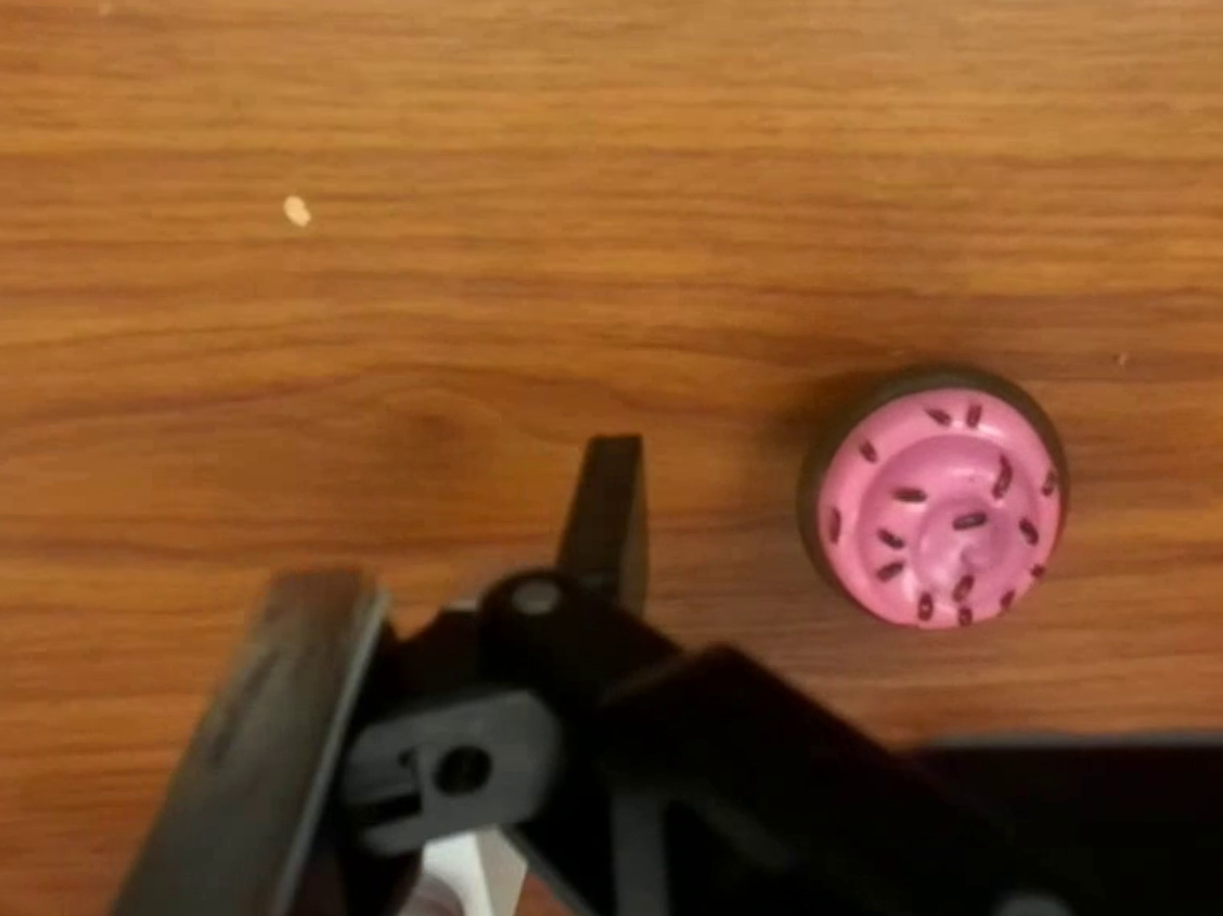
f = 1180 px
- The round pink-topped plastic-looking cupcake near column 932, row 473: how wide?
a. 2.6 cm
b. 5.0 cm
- b
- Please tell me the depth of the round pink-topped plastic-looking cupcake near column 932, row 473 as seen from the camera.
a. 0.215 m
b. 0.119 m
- a
